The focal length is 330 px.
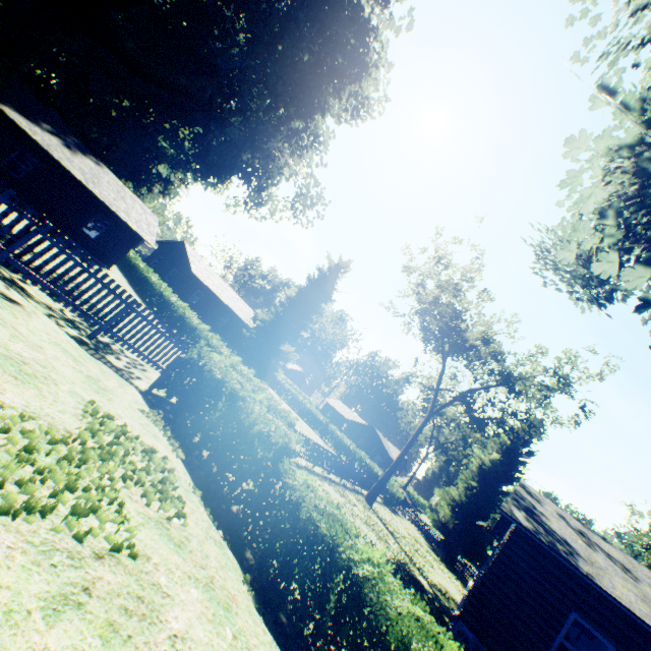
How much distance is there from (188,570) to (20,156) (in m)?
37.6

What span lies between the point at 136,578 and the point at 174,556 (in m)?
0.73

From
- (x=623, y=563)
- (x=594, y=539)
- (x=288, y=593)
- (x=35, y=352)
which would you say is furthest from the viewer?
(x=594, y=539)

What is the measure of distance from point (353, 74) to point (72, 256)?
53.6 feet

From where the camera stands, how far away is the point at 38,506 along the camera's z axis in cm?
201

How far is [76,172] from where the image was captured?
21312mm

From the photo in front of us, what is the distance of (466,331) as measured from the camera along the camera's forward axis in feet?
84.1

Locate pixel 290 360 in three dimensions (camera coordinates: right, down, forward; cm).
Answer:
(-454, 454, 4209)

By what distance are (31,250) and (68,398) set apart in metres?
5.12

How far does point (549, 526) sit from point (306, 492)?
977 cm

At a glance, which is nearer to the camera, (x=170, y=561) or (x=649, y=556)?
(x=170, y=561)

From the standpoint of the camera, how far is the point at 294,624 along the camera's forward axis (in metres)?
5.35

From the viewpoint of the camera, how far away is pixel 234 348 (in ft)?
146

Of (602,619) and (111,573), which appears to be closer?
(111,573)

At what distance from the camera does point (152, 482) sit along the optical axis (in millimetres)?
3734

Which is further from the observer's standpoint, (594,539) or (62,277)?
(594,539)

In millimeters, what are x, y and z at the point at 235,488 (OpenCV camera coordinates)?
(-1993, 3615, 7207)

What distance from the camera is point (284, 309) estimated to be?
141ft

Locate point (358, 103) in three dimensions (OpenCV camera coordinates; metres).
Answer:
(1.61, -10.85, 15.89)

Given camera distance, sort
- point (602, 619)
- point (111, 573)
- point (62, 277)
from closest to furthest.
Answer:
point (111, 573)
point (62, 277)
point (602, 619)

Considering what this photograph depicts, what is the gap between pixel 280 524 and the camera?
6199 millimetres

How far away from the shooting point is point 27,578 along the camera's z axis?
167cm

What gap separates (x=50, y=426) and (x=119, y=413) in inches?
87.1
